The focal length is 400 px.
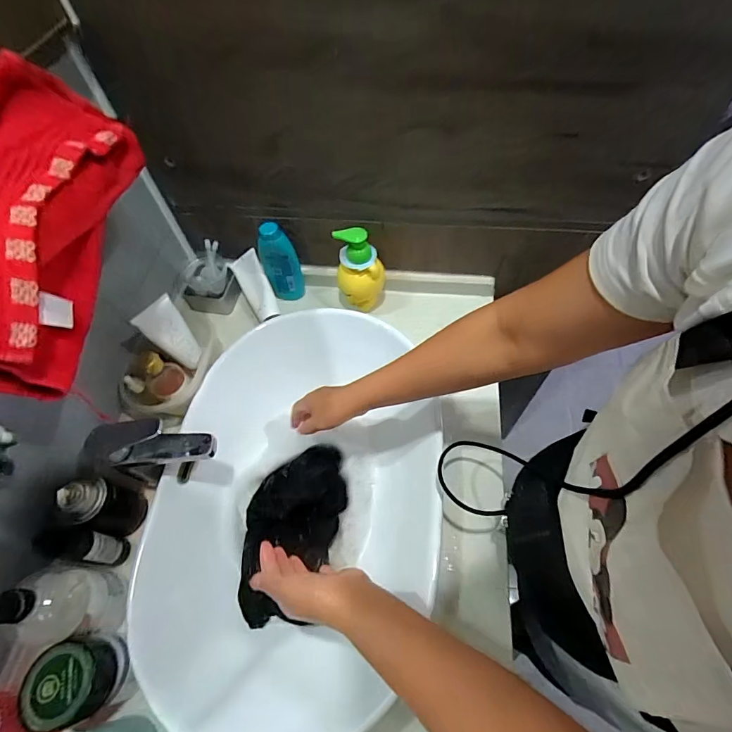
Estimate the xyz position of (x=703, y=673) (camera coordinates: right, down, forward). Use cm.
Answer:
(16.5, 15.1, 19.4)

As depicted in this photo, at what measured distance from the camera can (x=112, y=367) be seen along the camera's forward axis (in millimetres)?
606

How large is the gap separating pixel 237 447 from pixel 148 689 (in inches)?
12.47

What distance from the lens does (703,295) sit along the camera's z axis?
222 mm

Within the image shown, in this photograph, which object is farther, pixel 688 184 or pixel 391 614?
pixel 391 614

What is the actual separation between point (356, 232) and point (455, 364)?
328mm

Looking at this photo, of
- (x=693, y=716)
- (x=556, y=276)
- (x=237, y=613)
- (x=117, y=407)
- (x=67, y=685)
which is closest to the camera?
(x=693, y=716)

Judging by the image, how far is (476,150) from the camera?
21.65 inches

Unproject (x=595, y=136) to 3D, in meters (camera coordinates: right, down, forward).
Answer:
(0.288, -0.288, 0.497)

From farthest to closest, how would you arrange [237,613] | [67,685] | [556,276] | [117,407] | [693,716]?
[117,407] > [237,613] > [67,685] > [556,276] > [693,716]

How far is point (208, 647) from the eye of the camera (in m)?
0.498

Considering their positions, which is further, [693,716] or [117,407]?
[117,407]

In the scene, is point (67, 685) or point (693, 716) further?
point (67, 685)

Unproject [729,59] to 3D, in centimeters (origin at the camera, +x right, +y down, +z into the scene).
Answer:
(38.6, -32.6, 42.1)

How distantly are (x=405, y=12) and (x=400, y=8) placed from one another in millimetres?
10

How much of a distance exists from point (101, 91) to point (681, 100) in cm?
71.5

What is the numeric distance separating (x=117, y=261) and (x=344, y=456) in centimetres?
47.7

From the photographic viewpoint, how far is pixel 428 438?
61.5 cm

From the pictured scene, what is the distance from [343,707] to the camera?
44.1 centimetres

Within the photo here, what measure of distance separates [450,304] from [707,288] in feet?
1.827

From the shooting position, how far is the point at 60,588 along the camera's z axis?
0.449 metres

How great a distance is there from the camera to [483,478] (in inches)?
23.13

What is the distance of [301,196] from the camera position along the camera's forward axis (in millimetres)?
642
